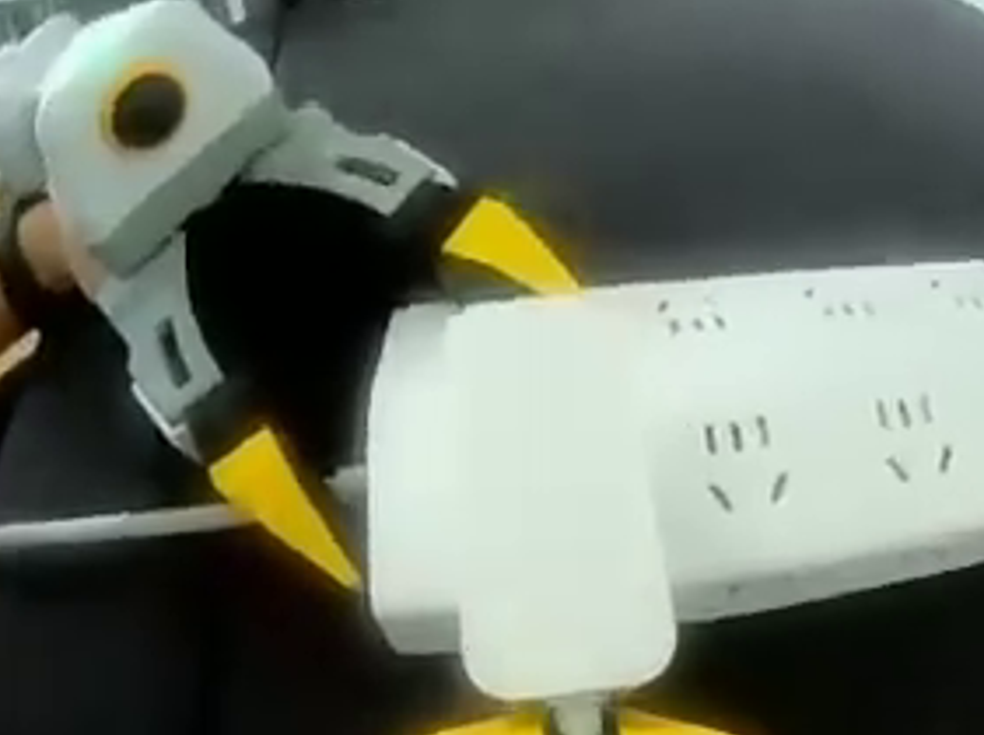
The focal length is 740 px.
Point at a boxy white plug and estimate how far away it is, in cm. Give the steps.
Position in the image: (516, 505)
Opposite edges: (452, 510), (648, 491)
Size in the image = sqrt((648 - 452)^2 + (510 - 491)^2) = 197 px
Actual size: about 3.0 cm
Distance from the camera = focal length * actual size / size in the image = 740 * 3.0 / 197 = 11.3 cm
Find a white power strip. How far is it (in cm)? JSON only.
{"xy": [891, 449], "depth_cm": 16.9}
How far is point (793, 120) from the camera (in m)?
0.363
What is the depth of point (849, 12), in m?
0.522
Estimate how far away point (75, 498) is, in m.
0.193
